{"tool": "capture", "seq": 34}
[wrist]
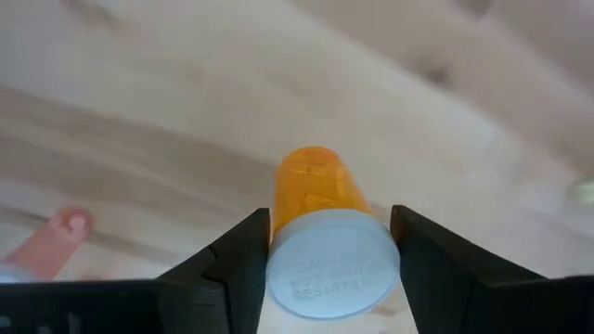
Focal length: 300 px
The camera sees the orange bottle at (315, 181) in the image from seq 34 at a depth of 11.8 cm.
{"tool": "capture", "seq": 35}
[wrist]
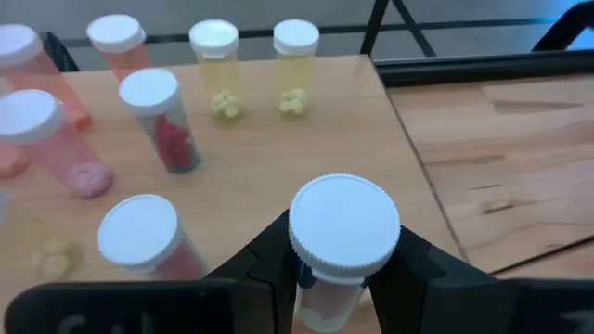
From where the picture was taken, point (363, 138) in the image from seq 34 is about 20.0 cm away.
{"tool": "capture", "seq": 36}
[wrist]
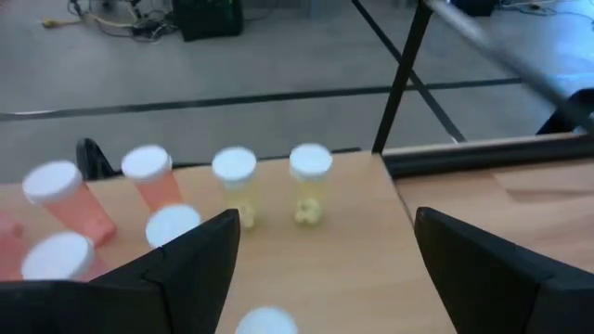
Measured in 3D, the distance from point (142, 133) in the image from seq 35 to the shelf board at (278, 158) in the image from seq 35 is 9.4 cm.
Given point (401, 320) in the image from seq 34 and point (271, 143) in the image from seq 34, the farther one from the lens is point (401, 320) in the image from seq 34.
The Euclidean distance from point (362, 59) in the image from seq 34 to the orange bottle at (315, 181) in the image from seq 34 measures 9.8 cm.
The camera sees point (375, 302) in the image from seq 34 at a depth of 10.1 cm.
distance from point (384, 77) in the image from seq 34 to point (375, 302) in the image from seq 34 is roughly 13.5 cm
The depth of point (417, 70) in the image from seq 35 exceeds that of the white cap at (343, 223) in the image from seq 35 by 23.0 cm.
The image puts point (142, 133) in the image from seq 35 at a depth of 20.3 cm.
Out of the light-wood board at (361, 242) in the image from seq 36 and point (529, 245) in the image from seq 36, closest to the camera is the light-wood board at (361, 242) in the image from seq 36.
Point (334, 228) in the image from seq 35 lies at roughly 7.4 cm from the camera.
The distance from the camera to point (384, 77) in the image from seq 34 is 18.5 cm.
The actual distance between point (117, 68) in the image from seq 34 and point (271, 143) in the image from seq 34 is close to 9.6 cm.
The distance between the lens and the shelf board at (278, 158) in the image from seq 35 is 20.0 cm.
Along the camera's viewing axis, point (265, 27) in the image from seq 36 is 267.8 cm out.
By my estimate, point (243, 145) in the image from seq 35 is 20.4 cm from the camera.
